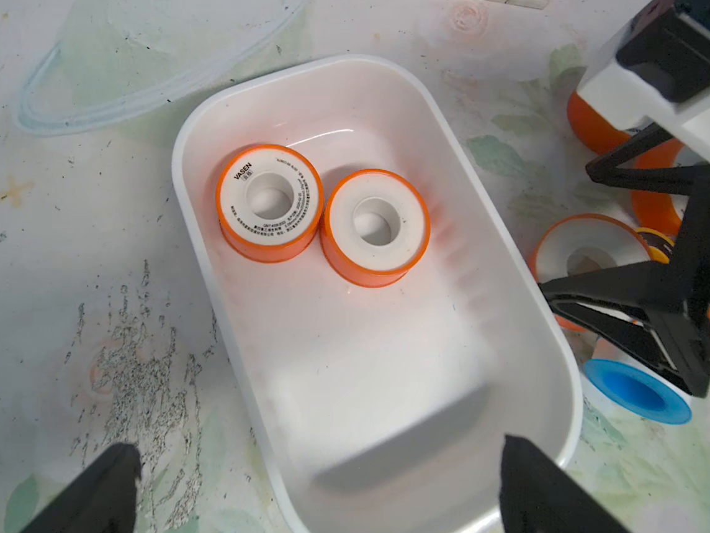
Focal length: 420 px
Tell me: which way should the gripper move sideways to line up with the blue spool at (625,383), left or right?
right
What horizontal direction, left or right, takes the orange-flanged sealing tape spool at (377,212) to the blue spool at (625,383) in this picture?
right
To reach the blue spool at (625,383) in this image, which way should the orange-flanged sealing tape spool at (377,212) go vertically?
down
